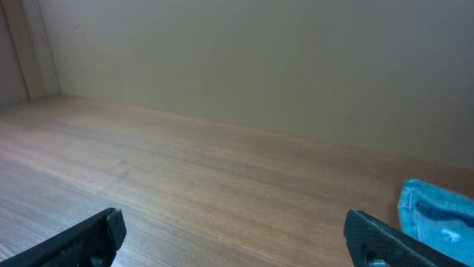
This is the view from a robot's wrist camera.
Input: how far is the blue cloth seen at (435, 211) in front of gripper along the direction its pointing
Output: approximately 20.6 cm
Input: Which way should I jog the tool to line it up with the blue cloth seen at (435, 211), left or right?
Output: right
